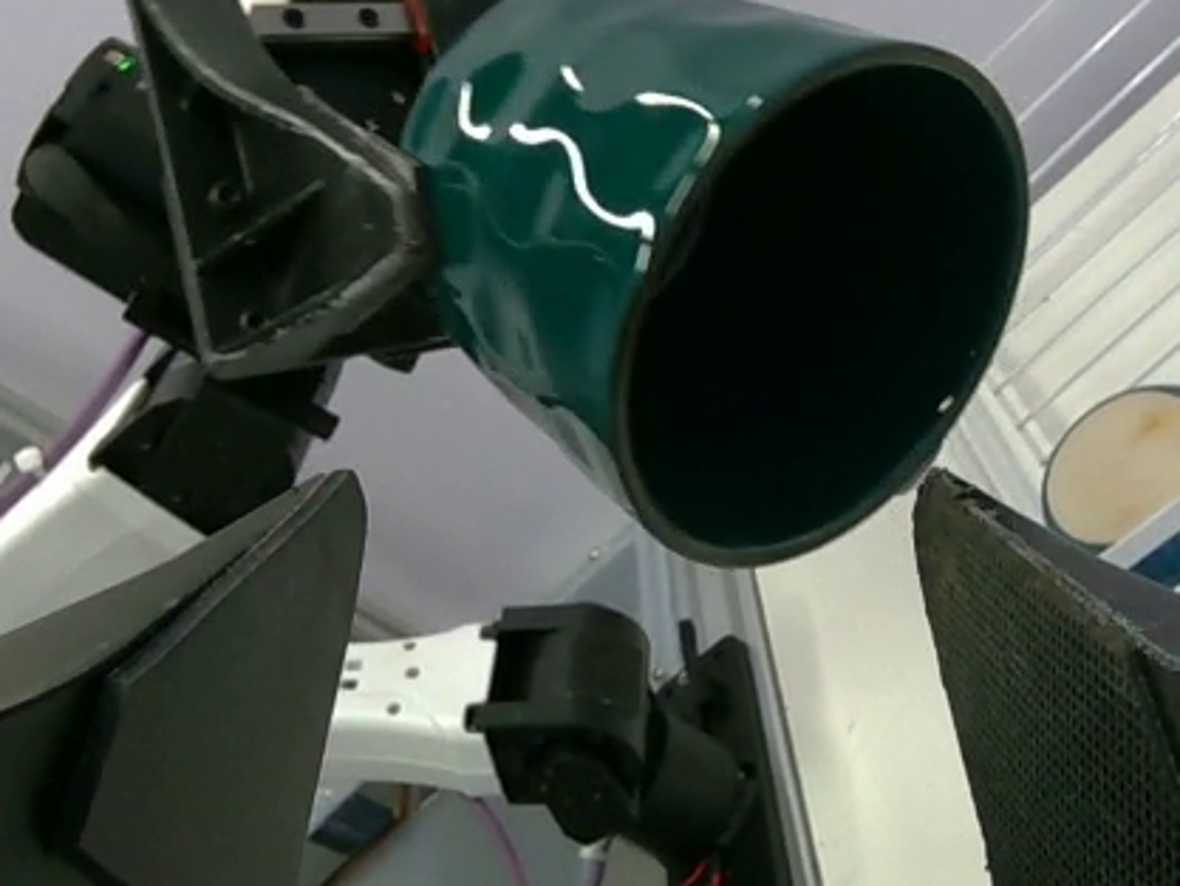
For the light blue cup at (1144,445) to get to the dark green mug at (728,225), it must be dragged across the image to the left.
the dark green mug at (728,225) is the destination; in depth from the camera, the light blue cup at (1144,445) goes closer
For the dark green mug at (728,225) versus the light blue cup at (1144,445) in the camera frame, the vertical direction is up.
